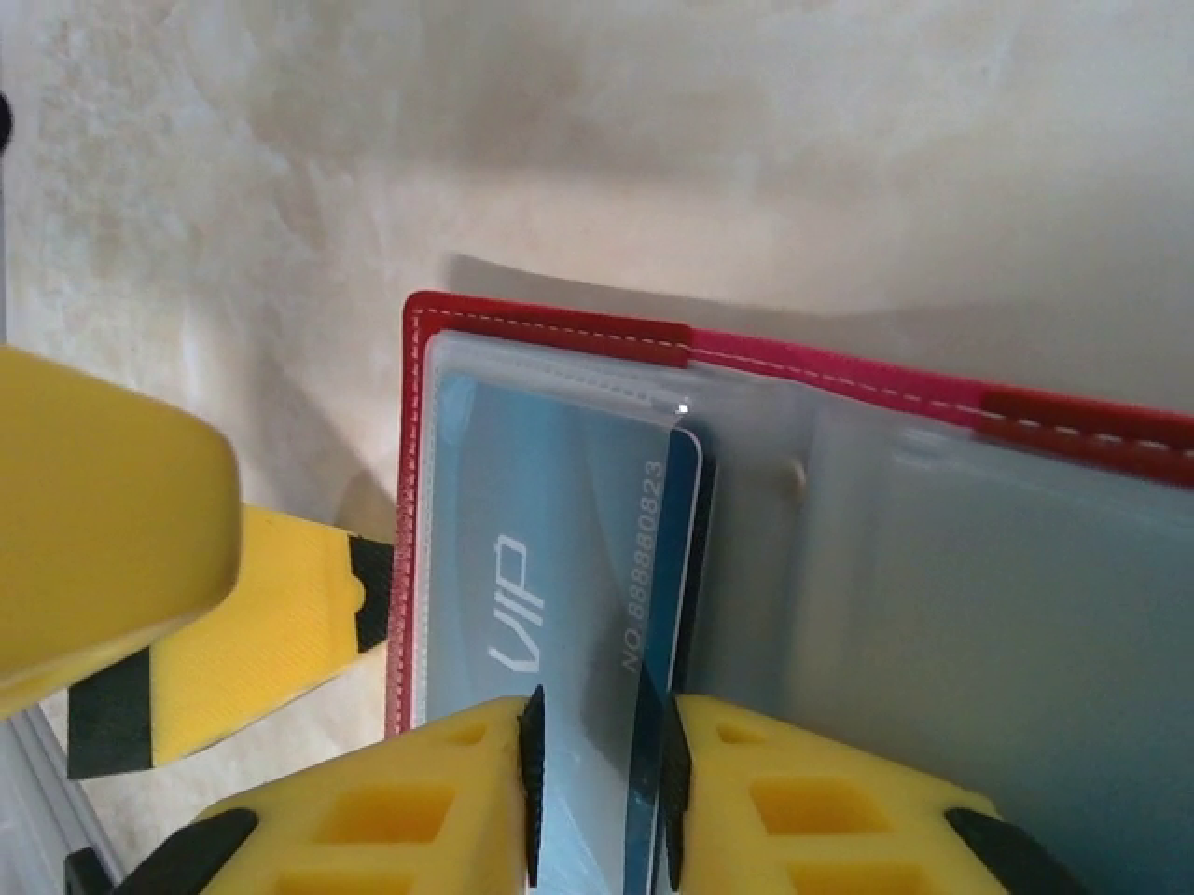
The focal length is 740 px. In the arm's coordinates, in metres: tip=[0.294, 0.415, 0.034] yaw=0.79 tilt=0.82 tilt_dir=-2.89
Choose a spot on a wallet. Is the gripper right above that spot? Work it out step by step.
Wallet: at (943, 577)
Spot straight below the gripper: (633, 717)
Gap right in the image ≈ 0.035 m
Gap up in the image ≈ 0.022 m
Image right, in the arm's axes = (cos(yaw), sin(yaw)) = (cos(0.79), sin(0.79)) = (0.704, 0.710)
Image up, in the arm's axes = (-sin(yaw), cos(yaw)) = (-0.710, 0.704)
Move = gap right * image right + gap up * image up = 0.035 * (0.704, 0.710) + 0.022 * (-0.710, 0.704) = (0.009, 0.040) m
Target = tip + move = (0.294, 0.415) + (0.009, 0.040) = (0.303, 0.455) m
Length of the move = sqrt(0.009^2 + 0.040^2) = 0.041 m
Lined up (within 0.02 m)? 0.041 >= 0.02, so no
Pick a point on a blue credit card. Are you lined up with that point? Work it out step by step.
Blue credit card: at (566, 502)
Spot straight below the gripper: (633, 717)
Gap right in the image ≈ -0.012 m
Gap up in the image ≈ 0.028 m
Image right, in the arm's axes = (cos(yaw), sin(yaw)) = (cos(0.79), sin(0.79)) = (0.704, 0.710)
Image up, in the arm's axes = (-sin(yaw), cos(yaw)) = (-0.710, 0.704)
Move = gap right * image right + gap up * image up = -0.012 * (0.704, 0.710) + 0.028 * (-0.710, 0.704) = (-0.028, 0.011) m
Target = tip + move = (0.294, 0.415) + (-0.028, 0.011) = (0.266, 0.426) m
Length of the move = sqrt((-0.028)^2 + 0.011^2) = 0.030 m
Lined up (within 0.02 m)? 0.030 >= 0.02, so no
